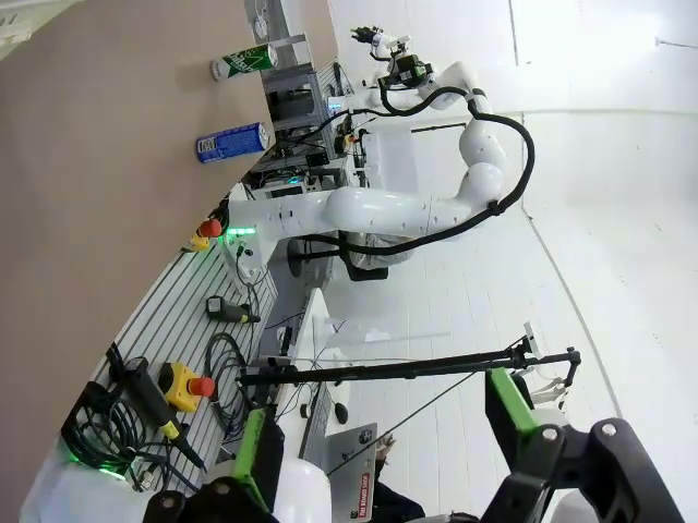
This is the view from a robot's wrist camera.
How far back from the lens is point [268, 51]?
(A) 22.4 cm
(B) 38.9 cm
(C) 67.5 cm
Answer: (C) 67.5 cm
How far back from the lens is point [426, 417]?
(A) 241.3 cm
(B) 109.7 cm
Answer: (A) 241.3 cm
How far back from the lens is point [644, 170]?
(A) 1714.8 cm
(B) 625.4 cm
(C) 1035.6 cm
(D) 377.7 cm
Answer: (D) 377.7 cm
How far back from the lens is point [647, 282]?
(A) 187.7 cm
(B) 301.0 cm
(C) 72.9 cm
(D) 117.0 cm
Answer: (B) 301.0 cm
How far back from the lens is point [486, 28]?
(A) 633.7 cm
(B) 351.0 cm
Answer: (B) 351.0 cm
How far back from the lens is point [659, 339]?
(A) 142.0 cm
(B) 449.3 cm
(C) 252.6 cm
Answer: (C) 252.6 cm
